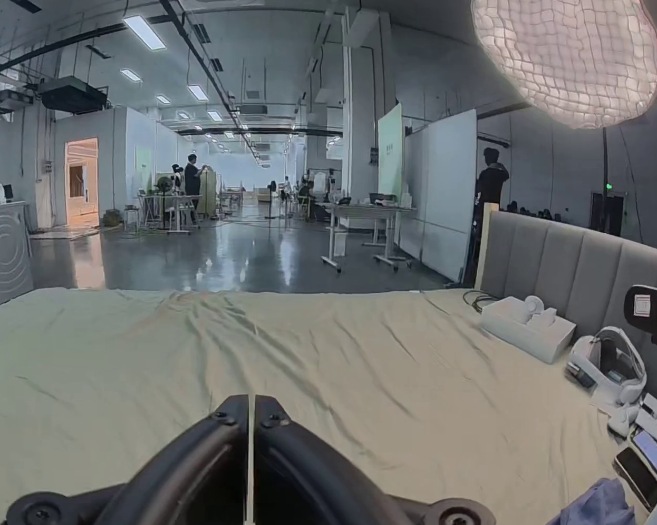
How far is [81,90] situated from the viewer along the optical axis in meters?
4.138

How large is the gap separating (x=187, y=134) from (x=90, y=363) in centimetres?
753.9

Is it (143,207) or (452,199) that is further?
(143,207)

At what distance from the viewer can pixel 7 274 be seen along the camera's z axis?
1437 millimetres

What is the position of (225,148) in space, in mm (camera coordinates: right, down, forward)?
(-2453, -2881, 6771)

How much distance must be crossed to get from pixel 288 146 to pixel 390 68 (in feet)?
10.192

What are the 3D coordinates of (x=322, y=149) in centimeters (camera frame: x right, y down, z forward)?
(-7.0, -278.1, 711.7)

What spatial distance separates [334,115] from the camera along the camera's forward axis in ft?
23.797

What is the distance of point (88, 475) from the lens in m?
0.244

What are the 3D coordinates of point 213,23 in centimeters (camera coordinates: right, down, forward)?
(-222.3, -542.5, 496.9)

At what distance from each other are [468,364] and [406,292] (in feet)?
1.795

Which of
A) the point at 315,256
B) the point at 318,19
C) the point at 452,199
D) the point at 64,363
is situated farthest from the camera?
the point at 318,19

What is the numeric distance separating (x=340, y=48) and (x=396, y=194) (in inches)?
176.19

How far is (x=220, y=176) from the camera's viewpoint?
6.735 m

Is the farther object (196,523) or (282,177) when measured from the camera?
(282,177)

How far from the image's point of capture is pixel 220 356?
0.625 metres

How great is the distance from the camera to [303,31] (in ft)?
18.327

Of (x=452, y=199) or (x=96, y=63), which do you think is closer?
(x=452, y=199)

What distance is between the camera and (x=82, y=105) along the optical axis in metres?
4.637

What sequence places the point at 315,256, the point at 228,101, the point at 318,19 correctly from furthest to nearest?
the point at 228,101
the point at 318,19
the point at 315,256

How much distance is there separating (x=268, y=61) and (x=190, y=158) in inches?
128.12

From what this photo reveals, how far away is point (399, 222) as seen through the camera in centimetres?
473.4

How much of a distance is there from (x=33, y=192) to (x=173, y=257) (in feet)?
16.315
